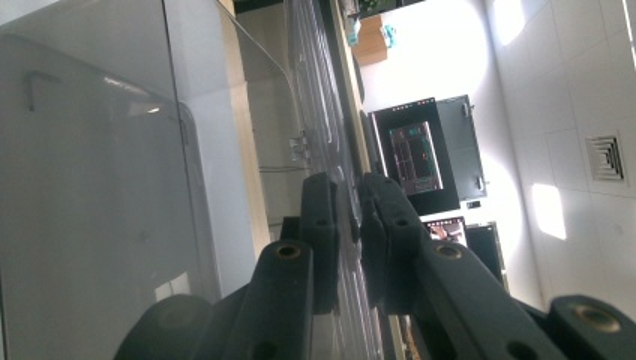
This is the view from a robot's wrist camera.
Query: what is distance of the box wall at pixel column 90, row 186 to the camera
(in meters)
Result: 0.188 m.
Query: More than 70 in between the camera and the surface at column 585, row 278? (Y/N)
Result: Y.
